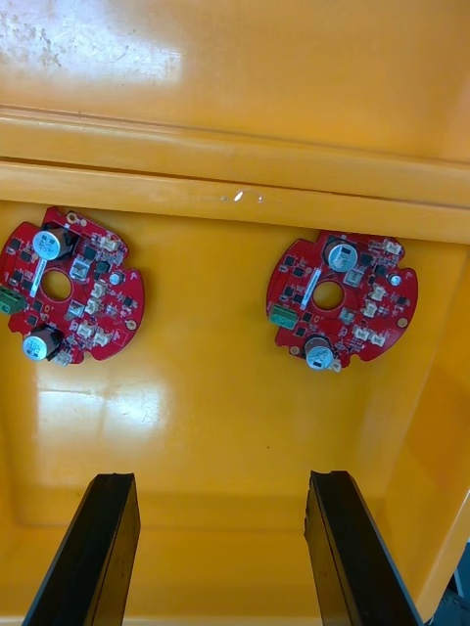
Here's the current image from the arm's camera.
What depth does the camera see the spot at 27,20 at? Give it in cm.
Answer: Depth: 19 centimeters.
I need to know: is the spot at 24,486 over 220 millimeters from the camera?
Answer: Yep.
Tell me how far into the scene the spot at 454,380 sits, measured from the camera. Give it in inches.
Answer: It's 10 inches away.
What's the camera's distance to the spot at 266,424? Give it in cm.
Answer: 28 centimeters.
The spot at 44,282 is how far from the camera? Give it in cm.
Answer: The camera is 23 centimeters from the spot at 44,282.
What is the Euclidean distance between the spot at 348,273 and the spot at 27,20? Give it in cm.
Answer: Close to 21 centimeters.
